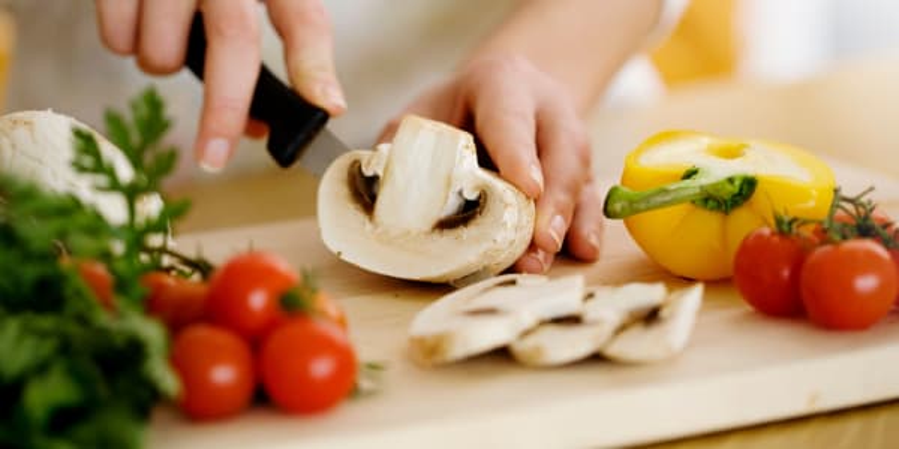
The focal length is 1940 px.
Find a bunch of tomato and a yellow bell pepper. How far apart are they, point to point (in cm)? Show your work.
Bunch of tomato: pixel (253, 338), depth ≈ 63.8 cm
Yellow bell pepper: pixel (712, 198), depth ≈ 76.3 cm
Difference in the image plane ≈ 17.4 cm
Depth difference = 76.3 - 63.8 = 12.5 cm
Distance = √(difference in the image plane² + depth difference²) = √(17.4² + 12.5²) = 21.4 cm
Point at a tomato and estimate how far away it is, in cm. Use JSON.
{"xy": [213, 371], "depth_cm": 62.0}
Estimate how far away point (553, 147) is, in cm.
81.7
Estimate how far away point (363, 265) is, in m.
0.779
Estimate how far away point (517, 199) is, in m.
0.766
